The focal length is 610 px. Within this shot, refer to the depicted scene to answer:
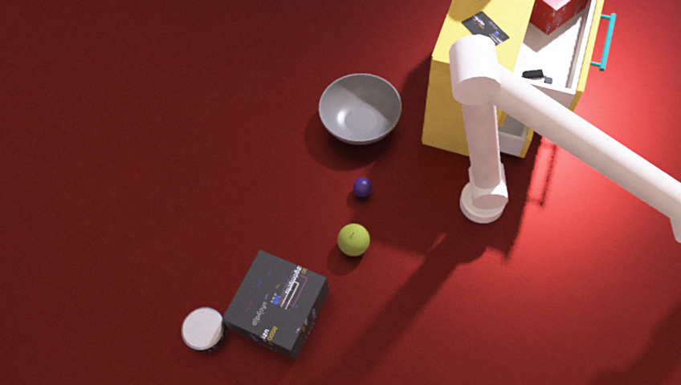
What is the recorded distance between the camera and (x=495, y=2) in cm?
120.7

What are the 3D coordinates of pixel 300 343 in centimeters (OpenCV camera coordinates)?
(-7.8, 29.6, 118.3)

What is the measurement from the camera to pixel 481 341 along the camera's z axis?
1.196 meters

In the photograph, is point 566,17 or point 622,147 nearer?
point 622,147

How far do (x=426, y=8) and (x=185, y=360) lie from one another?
106.3cm

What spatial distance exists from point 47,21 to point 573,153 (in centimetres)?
142.6

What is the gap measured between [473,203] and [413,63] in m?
0.456

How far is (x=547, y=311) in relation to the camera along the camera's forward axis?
121.6 cm

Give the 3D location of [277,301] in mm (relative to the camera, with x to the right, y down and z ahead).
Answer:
(-122, 212, 1170)

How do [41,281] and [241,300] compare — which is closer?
[241,300]

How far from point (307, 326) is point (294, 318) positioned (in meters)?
0.041

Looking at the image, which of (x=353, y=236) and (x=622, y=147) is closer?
(x=622, y=147)

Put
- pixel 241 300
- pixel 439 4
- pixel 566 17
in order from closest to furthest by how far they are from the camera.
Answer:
1. pixel 241 300
2. pixel 566 17
3. pixel 439 4

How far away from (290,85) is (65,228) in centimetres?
62.3

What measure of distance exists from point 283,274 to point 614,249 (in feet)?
2.267

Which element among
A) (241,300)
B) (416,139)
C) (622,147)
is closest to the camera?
(622,147)

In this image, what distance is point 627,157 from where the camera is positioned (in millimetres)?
943

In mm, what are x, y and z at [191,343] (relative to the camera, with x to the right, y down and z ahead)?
(-292, 297, 1189)

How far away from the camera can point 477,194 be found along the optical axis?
4.007ft

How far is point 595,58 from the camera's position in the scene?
1.502 m

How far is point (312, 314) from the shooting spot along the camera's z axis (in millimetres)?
1189

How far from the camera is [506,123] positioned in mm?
1407

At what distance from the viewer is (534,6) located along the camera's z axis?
4.126 feet
